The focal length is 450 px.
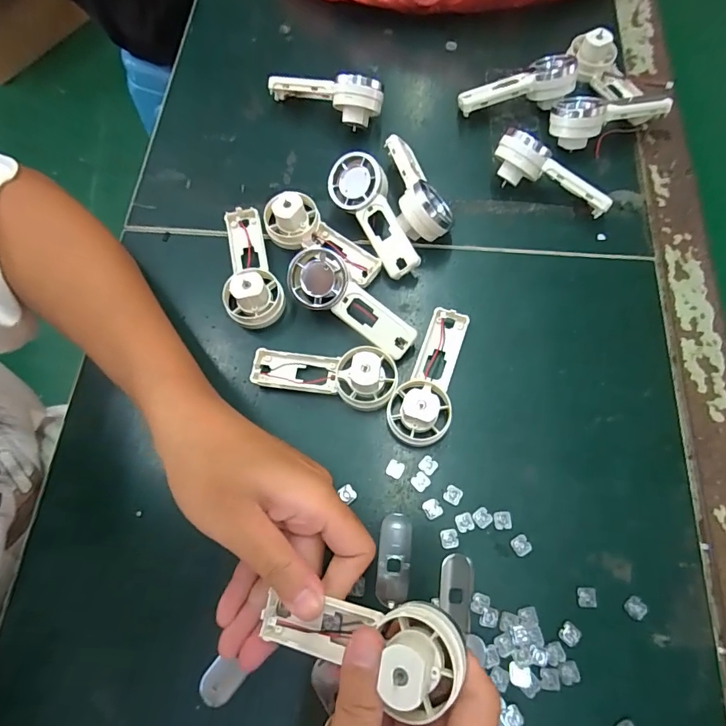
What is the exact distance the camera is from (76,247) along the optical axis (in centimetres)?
28.4

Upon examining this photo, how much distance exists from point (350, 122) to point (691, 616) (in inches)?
15.99

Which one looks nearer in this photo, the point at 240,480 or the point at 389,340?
the point at 240,480

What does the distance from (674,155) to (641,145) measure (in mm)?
26

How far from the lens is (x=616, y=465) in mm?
266

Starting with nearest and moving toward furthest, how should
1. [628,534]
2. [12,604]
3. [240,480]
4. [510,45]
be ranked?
[240,480] < [628,534] < [12,604] < [510,45]

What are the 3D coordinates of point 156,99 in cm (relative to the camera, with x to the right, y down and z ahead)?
(-37.3, -48.0, 84.2)

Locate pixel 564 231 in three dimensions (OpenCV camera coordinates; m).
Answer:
(0.152, -0.099, 0.328)

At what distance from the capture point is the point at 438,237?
0.322 meters

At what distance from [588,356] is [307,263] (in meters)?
0.196

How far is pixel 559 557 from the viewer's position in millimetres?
251

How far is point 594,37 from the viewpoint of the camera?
35.7 cm

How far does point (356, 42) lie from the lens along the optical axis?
437mm

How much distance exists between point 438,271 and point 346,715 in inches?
10.53

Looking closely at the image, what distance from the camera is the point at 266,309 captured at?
0.998ft

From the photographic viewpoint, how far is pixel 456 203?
13.61 inches

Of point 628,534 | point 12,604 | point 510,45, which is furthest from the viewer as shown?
point 510,45

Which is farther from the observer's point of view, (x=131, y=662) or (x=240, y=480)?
(x=131, y=662)

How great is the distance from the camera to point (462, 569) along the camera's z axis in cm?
25.2

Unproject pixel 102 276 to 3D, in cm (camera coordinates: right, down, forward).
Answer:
(-15.6, -5.2, 27.9)

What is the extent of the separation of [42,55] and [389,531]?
1750 millimetres

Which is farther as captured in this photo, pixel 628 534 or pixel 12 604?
pixel 12 604

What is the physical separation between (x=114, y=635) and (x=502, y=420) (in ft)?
0.940
